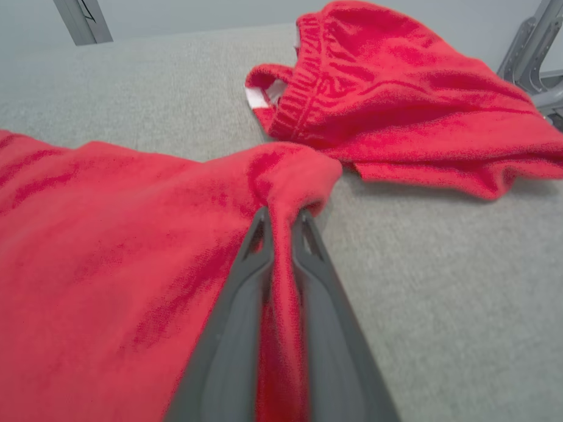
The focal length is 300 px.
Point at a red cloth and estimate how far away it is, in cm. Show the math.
Position in the image: (400, 106)
Edge pixels: (298, 57), (557, 178)
Size in pixels = sqrt((557 - 298)^2 + (178 - 57)^2) = 286 px
Actual size: about 15.5 cm
Depth = focal length * actual size / size in pixels = 300 * 15.5 / 286 = 16.3 cm
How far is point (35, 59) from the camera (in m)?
0.291
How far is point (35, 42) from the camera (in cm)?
54.1
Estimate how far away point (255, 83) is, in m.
0.210
